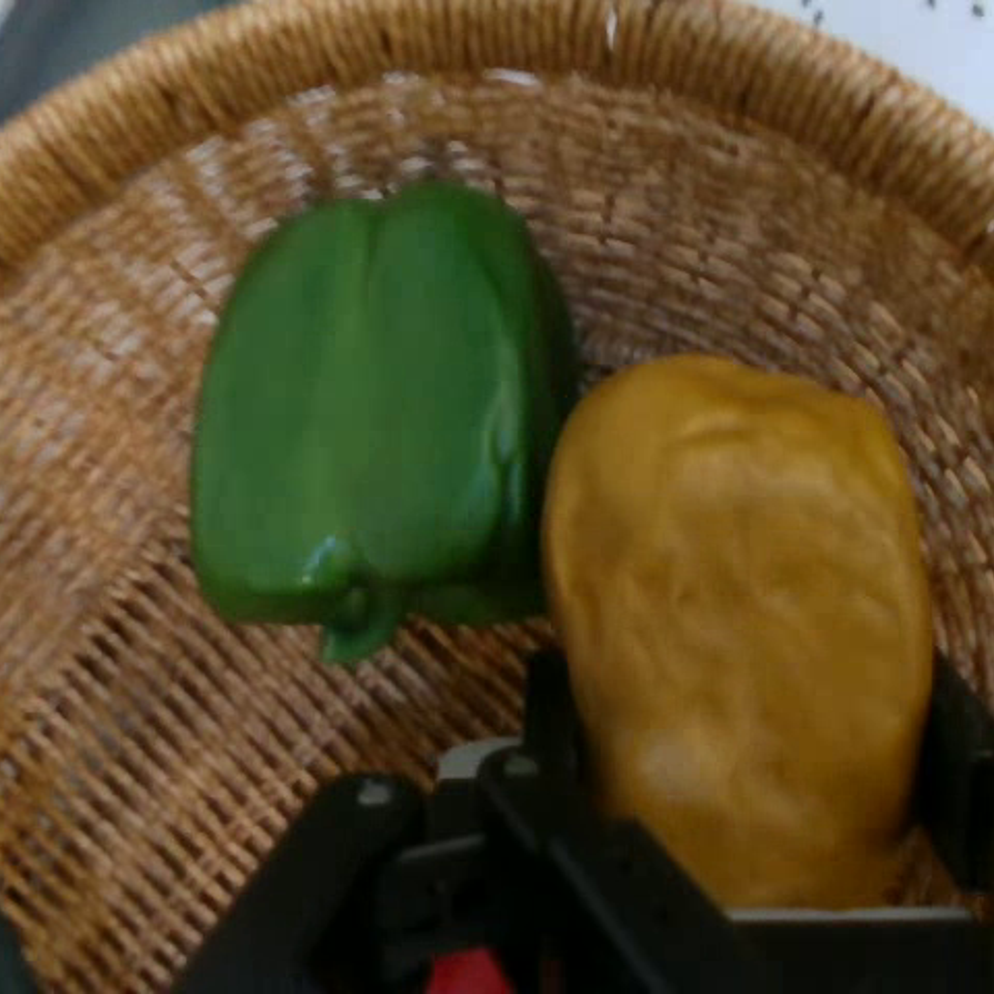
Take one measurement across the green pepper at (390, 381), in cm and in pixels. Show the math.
Real size ≈ 8.9 cm
Endpoints: (344, 664), (423, 182)
Size in pixels = √((423 - 344)² + (664 - 182)²) = 488 px
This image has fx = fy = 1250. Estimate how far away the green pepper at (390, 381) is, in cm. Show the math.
Depth = focal length · real size / size in pixels = 1250 · 8.9 / 488 = 22.8 cm
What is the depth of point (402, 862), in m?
0.128
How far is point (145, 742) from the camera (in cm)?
27.7
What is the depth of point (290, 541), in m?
0.209
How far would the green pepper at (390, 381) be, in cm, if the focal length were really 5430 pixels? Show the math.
Depth = focal length · real size / size in pixels = 5430 · 8.9 / 488 = 99.0 cm
